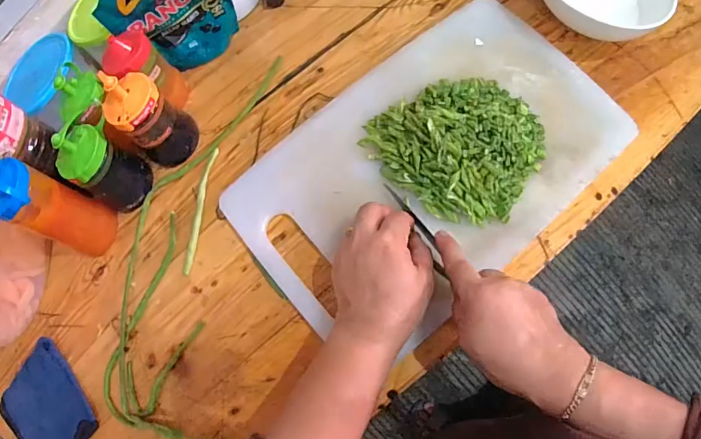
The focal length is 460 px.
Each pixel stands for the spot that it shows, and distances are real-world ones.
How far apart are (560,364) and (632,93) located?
34.3 cm

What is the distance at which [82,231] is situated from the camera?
46.1 cm

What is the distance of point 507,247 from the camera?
0.423 metres

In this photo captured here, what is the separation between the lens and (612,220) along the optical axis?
3.921 ft

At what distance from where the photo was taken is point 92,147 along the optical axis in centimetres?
40.9

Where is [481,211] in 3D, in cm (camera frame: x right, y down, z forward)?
(12.2, -0.8, 42.5)

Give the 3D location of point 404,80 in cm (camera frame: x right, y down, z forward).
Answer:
(5.6, -15.2, 48.7)

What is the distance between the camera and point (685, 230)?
3.770 ft

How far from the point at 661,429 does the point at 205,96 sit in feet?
1.901

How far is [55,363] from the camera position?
1.522ft

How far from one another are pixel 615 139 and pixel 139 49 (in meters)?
0.518

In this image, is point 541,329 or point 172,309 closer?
point 541,329

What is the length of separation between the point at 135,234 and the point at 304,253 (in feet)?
0.684

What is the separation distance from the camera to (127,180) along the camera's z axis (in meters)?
0.508

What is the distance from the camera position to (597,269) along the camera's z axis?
1.159 meters

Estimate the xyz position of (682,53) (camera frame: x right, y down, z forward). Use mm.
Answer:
(413, -227, 454)

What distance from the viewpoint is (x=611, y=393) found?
0.281m

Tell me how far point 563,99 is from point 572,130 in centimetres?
3.8

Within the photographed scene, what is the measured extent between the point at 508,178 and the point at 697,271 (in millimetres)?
1130
